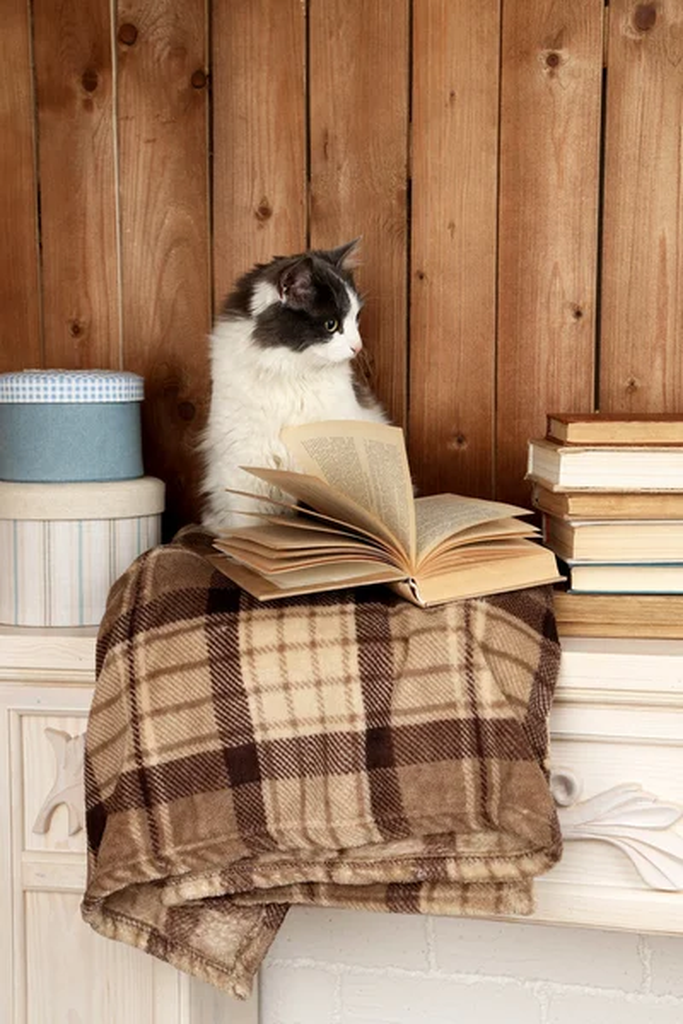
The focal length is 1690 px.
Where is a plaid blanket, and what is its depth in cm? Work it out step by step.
Position in the image: (308, 760)
Edges: (86, 784), (543, 733)
Size in pixels = sqrt((543 - 86)**2 + (784 - 733)**2) = 460 px
True size ~ 42.7 cm
Depth = focal length * true size / size in pixels = 1690 * 42.7 / 460 = 156.9 cm
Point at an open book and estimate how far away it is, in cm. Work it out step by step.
Position in the image: (374, 528)
Edges: (245, 507), (552, 555)
Size in pixels = sqrt((552 - 245)**2 + (555 - 507)**2) = 311 px
True size ~ 29.8 cm
Depth = focal length * true size / size in pixels = 1690 * 29.8 / 311 = 161.9 cm
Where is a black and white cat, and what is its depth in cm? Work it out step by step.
Position in the image: (280, 372)
Edges: (215, 529), (332, 250)
Size in pixels = sqrt((332 - 215)**2 + (529 - 250)**2) = 303 px
True size ~ 32.8 cm
Depth = focal length * true size / size in pixels = 1690 * 32.8 / 303 = 182.9 cm
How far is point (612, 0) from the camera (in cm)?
189.7
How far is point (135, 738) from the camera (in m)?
1.576
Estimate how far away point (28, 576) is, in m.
1.784
